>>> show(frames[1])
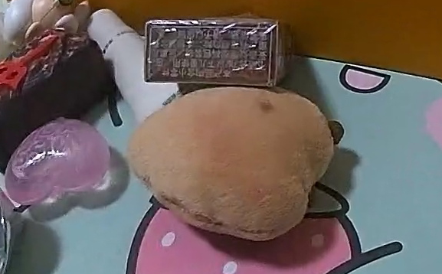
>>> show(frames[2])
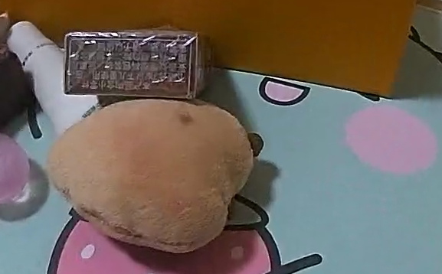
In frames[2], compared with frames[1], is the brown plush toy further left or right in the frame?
left
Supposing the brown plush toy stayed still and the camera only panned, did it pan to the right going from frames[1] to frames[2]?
yes
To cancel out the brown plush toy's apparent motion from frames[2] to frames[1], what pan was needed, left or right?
right
